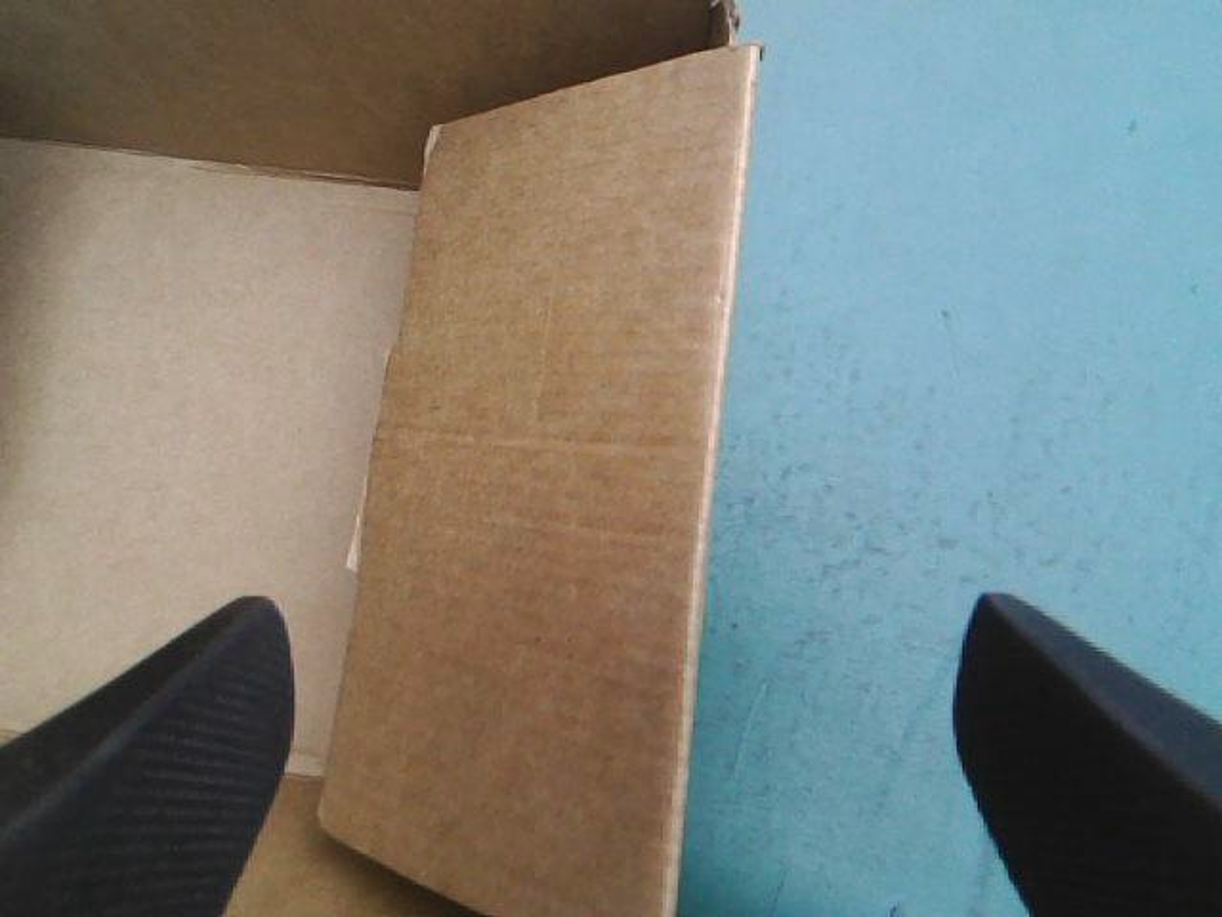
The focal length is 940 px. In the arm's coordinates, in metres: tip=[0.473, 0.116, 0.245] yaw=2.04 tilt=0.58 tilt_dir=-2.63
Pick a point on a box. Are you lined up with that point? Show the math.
Box: pixel (201, 295)
Going straight down, the gripper lands at: (624, 639)
Offset right in the image: about -0.136 m
Offset up in the image: about 0.104 m
Image right, in the arm's axes = (cos(yaw), sin(yaw)) = (cos(2.04), sin(2.04)) = (-0.452, 0.892)
Image up, in the arm's axes = (-sin(yaw), cos(yaw)) = (-0.892, -0.452)
Move = offset right * image right + offset up * image up = -0.136 * (-0.452, 0.892) + 0.104 * (-0.892, -0.452) = (-0.031, -0.168) m
Target = tip + move = (0.473, 0.116) + (-0.031, -0.168) = (0.442, -0.052) m
Length of the move = sqrt((-0.031)^2 + (-0.168)^2) = 0.171 m
Lined up (within 0.02 m)? 0.171 >= 0.02, so no
